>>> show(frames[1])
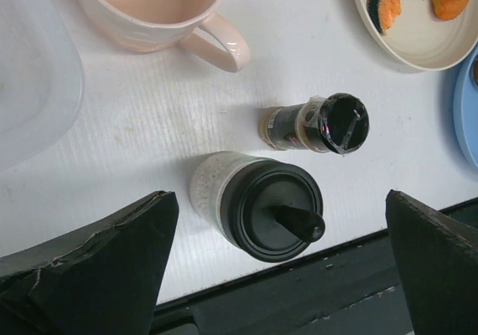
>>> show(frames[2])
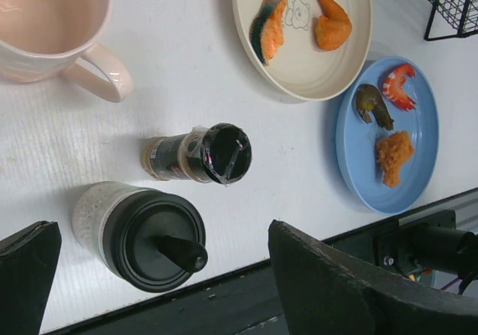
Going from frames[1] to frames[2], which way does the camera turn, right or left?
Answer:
right
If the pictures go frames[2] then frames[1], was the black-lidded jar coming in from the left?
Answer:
yes
